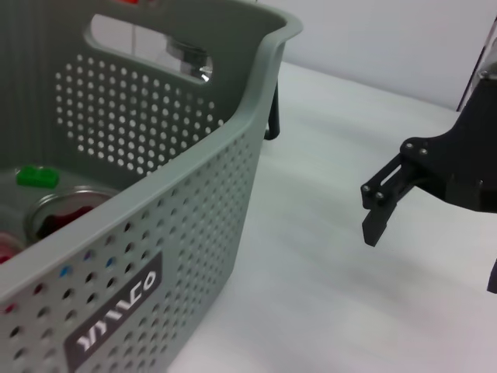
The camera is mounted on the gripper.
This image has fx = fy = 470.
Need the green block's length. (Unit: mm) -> 34 mm
